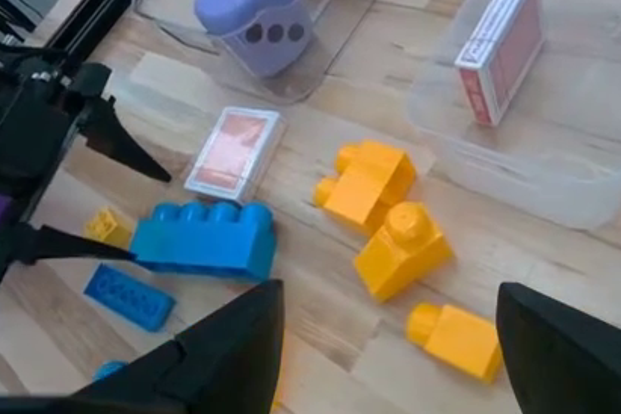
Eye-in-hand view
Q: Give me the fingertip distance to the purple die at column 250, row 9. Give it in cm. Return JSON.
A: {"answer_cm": 38.3}
